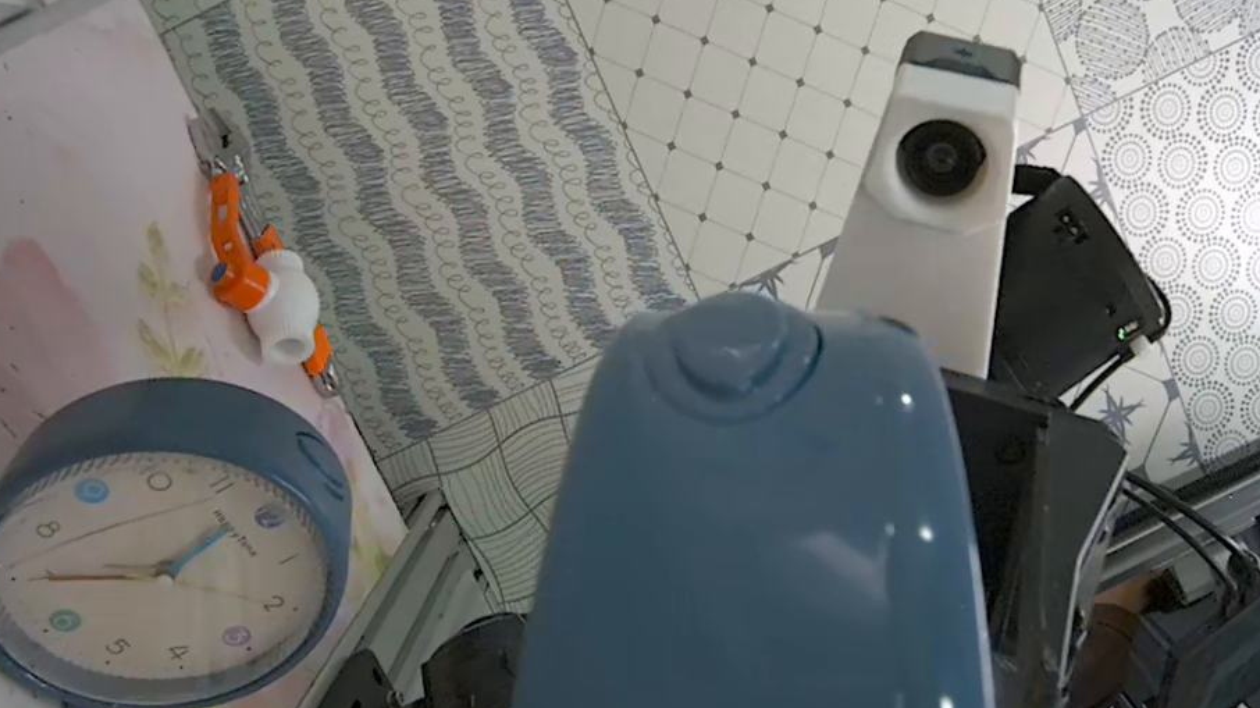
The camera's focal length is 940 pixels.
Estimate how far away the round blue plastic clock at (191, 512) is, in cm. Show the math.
True size ~ 13.2 cm
Opposite edges: (59, 704), (269, 400)
Apparent size = sqrt((269 - 59)**2 + (704 - 400)**2) = 369 px
Depth = focal length * true size / apparent size = 940 * 13.2 / 369 = 33.6 cm
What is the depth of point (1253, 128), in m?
0.769
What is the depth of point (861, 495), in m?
0.089
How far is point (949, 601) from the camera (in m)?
0.084
